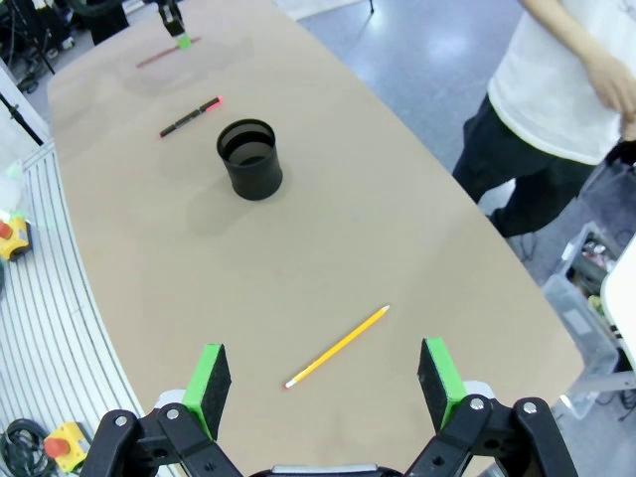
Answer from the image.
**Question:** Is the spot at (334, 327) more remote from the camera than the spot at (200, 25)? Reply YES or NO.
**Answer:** NO

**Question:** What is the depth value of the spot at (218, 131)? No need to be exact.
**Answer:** about 60 cm

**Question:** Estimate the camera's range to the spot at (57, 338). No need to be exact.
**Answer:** about 60 cm

